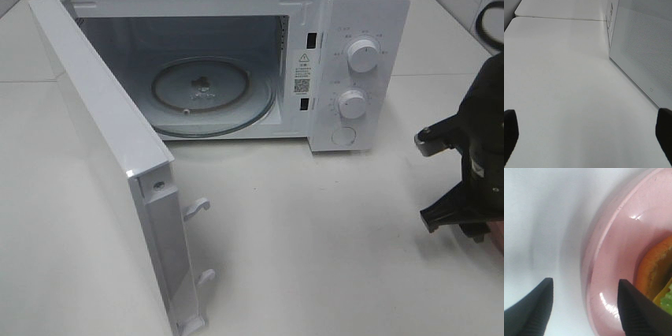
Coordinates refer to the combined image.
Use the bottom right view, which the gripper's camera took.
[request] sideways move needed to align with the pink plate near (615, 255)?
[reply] 0.021 meters to the right
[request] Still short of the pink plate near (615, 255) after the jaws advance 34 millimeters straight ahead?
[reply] Yes
